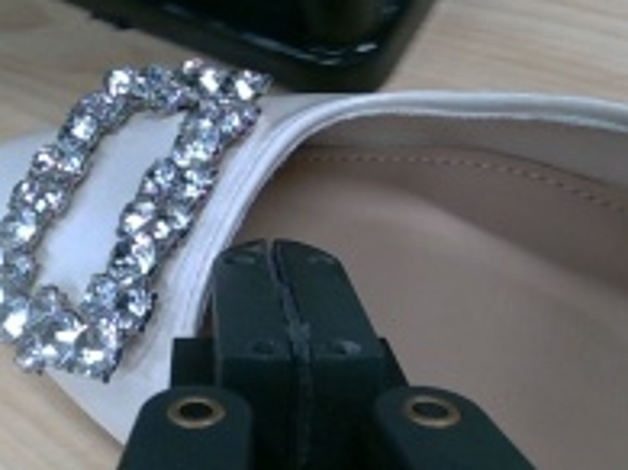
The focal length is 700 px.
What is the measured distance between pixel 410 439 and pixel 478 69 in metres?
0.104

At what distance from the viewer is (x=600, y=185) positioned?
118mm

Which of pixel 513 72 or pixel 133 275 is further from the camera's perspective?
pixel 513 72

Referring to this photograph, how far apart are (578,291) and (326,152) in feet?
0.172

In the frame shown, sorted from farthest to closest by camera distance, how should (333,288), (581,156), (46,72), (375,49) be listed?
(46,72) > (375,49) > (581,156) > (333,288)

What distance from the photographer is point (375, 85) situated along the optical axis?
0.154 meters

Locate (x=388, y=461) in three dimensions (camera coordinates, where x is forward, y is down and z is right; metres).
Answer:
(0.070, 0.022, 0.007)

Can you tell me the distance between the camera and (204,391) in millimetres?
74

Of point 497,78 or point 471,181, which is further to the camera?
point 497,78

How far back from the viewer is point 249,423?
0.228ft

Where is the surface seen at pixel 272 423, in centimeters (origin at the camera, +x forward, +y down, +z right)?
(7.9, 2.1, -0.5)

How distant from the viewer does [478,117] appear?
119 mm

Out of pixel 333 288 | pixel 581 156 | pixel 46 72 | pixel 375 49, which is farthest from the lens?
pixel 46 72

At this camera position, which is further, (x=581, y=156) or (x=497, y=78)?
(x=497, y=78)

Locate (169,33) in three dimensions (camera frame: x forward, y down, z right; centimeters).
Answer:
(16.5, -4.8, -3.5)

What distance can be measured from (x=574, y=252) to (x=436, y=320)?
0.076 feet

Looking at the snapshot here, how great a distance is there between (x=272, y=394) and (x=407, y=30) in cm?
10.0

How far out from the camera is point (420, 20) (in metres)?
0.158

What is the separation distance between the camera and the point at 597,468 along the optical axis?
0.100 m

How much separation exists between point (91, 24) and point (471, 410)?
5.67 inches

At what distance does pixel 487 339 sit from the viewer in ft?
0.369

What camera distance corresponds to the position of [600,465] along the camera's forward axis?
0.329 feet

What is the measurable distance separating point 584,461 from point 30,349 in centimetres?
10.1
